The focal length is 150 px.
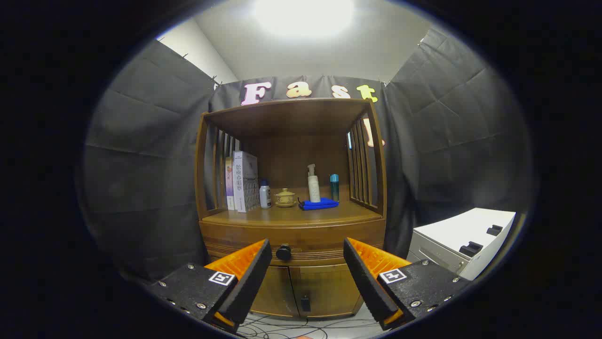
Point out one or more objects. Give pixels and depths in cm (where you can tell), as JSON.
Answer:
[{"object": "pump bottle", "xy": [313, 184], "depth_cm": 62.7}, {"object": "small white bottle", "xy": [265, 194], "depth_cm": 57.9}, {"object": "lidded clay pot", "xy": [285, 197], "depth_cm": 58.9}, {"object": "teal bottle", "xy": [334, 187], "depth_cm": 62.1}, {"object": "brown wooden cabinet", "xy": [291, 226], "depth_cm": 36.5}, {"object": "white box", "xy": [463, 238]}]

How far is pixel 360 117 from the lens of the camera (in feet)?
1.651

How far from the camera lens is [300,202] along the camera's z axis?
637 mm

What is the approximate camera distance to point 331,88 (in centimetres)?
135.5

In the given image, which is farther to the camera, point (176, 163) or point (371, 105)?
point (176, 163)

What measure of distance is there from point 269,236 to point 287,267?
0.369 ft

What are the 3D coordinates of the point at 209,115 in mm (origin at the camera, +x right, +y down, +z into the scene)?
(-306, -224, 395)

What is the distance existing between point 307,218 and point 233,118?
1.454ft

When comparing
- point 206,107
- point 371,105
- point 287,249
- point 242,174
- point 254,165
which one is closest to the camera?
point 287,249

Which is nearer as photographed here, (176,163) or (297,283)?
(297,283)

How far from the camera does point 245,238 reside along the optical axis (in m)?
0.354

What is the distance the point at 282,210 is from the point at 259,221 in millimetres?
158

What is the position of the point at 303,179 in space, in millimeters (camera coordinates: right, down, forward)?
(-4, 21, 718)

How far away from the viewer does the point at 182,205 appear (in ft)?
2.438

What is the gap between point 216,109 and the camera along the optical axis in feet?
3.750

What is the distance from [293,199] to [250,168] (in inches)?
8.74

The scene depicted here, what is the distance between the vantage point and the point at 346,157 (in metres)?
0.726

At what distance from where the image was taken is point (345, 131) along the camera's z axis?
66.5cm
